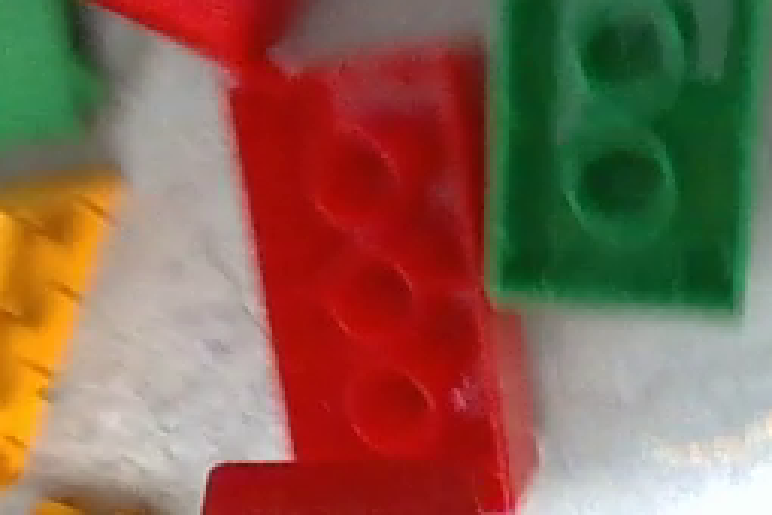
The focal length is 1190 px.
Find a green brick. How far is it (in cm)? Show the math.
Pixel: (637, 16)
Edge pixels: (490, 101), (756, 113)
Span in pixels = √((756 − 490)² + (113 − 101)²) = 266 px
Real span ≈ 3.1 cm
Distance from the camera = focal length × real span ÷ span in pixels = 1190 × 3.1 ÷ 266 = 13.9 cm
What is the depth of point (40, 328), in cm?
19.7
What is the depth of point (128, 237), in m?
0.194
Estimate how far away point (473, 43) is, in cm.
16.7
